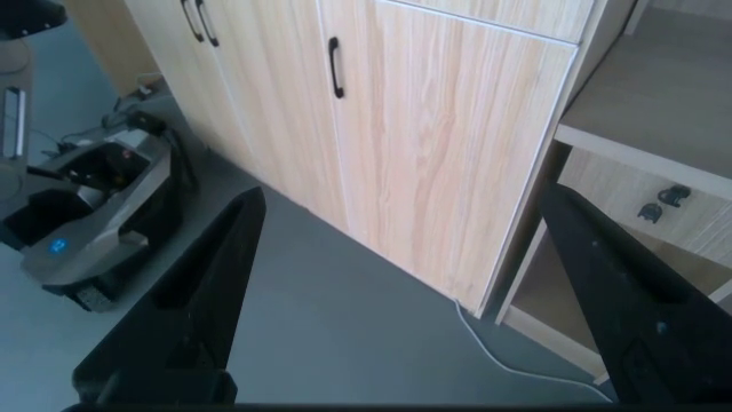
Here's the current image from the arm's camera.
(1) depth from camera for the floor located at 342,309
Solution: approximately 1.055 metres
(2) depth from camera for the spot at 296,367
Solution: approximately 0.968 metres
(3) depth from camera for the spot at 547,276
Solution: approximately 0.981 metres
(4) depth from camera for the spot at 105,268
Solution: approximately 1.041 metres
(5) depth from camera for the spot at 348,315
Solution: approximately 1.046 metres
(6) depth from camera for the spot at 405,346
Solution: approximately 0.989 metres
